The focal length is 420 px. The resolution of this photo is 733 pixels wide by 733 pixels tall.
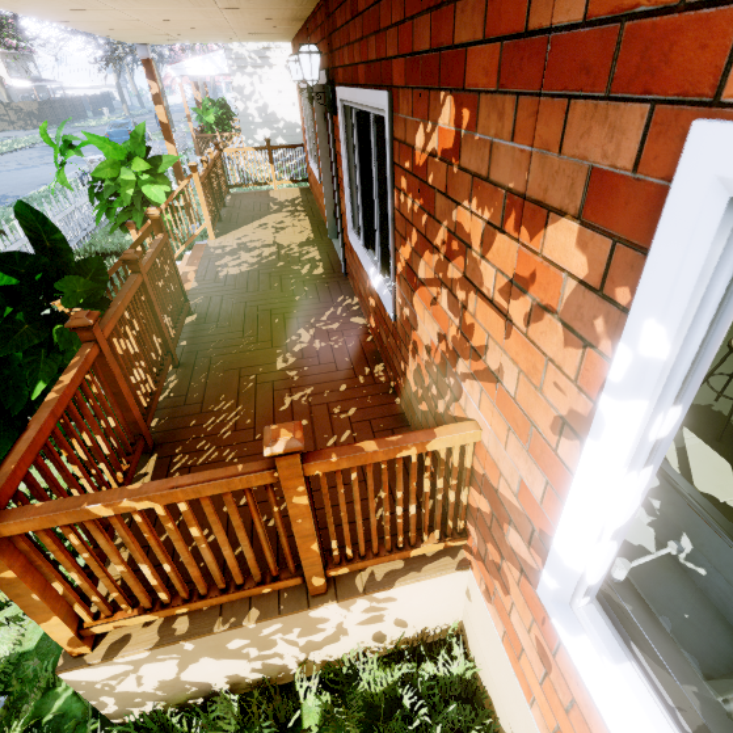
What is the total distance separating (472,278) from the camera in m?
1.60

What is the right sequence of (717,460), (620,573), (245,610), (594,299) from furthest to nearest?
(717,460) > (245,610) > (620,573) > (594,299)

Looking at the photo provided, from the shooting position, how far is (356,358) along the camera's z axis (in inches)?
155

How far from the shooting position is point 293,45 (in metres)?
8.36

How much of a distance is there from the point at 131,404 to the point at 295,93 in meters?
16.9

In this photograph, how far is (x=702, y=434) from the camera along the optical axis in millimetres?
2880

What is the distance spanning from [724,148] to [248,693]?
3.15 m

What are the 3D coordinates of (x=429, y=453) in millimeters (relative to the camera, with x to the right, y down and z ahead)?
(272, 371, 1789)

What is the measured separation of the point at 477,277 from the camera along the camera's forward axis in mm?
1550

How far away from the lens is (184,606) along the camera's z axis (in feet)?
6.57

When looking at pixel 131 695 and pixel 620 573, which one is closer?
pixel 620 573

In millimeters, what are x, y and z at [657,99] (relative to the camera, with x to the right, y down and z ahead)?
(508, -466, 707)

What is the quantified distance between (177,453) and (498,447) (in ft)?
7.83

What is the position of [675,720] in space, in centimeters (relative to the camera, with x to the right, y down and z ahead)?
(82, 94, 107)

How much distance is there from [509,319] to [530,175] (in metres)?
0.44

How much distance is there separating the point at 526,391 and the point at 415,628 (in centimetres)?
190

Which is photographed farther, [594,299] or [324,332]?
[324,332]

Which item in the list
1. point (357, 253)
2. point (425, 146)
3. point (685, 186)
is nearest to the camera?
point (685, 186)

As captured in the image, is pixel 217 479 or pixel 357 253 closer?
pixel 217 479

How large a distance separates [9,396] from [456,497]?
3.09 metres

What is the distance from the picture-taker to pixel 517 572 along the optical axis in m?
1.62

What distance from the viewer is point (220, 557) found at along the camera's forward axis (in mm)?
2370

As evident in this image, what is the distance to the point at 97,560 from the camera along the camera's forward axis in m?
1.77
